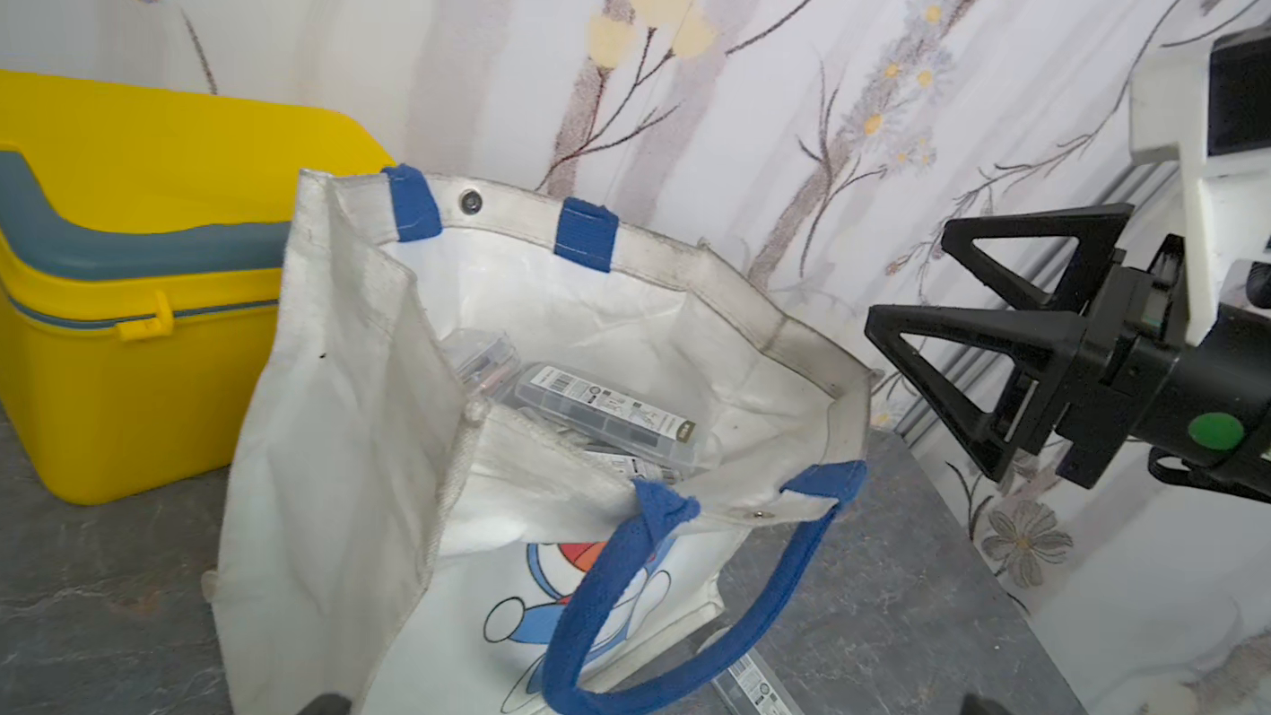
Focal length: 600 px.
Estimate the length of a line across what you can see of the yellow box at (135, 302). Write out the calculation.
True size: about 20.6 cm
Endpoints: (112, 499), (160, 90)
Apparent size = sqrt((160 - 112)^2 + (499 - 90)^2) = 412 px
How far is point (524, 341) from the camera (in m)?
0.405
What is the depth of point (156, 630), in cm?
29.1
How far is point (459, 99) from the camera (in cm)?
48.0
